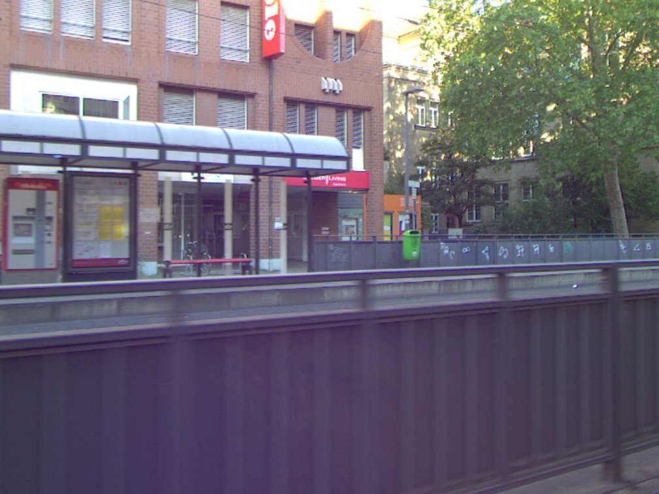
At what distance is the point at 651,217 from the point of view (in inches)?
1629

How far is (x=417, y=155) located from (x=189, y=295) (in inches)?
1392

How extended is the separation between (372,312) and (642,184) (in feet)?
105

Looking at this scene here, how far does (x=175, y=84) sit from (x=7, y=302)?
49.0 feet

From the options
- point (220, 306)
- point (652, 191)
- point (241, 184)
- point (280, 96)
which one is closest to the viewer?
point (220, 306)

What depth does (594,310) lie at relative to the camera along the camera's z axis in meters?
3.05

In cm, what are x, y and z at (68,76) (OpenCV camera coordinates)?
(-866, -545, 2046)

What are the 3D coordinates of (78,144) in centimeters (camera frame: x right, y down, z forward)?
(-424, -166, 1044)

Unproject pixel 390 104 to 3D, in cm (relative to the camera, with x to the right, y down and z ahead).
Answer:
(448, -1028, 4835)

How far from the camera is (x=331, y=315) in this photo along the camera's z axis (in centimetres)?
1041

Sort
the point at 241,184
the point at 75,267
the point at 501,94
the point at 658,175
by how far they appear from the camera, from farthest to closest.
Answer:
the point at 658,175 > the point at 501,94 > the point at 241,184 > the point at 75,267

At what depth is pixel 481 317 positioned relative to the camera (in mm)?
10291

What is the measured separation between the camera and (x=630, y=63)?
27.3 meters

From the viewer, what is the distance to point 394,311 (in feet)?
35.7

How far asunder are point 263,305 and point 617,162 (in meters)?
29.3

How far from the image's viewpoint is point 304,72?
2543cm

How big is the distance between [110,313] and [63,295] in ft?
2.63

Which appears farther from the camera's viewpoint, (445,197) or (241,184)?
(445,197)

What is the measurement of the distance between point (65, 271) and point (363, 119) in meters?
17.9

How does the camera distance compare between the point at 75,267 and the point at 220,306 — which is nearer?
the point at 220,306

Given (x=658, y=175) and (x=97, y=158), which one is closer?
(x=97, y=158)

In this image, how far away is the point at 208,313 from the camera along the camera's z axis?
10.5m

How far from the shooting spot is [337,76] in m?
26.5
